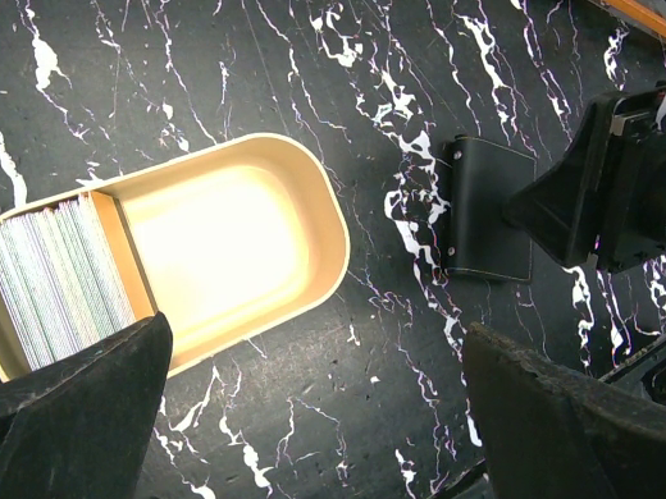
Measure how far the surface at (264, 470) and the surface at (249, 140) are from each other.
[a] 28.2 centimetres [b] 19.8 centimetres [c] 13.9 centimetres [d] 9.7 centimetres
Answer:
b
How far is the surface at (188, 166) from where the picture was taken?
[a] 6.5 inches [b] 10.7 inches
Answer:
b
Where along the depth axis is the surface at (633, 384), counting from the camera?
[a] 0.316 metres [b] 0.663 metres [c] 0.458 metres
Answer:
c
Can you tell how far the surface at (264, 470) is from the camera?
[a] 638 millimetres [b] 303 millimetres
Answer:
b
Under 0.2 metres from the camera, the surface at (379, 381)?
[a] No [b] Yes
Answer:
a
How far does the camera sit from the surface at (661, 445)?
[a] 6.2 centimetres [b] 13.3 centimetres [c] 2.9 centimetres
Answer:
a
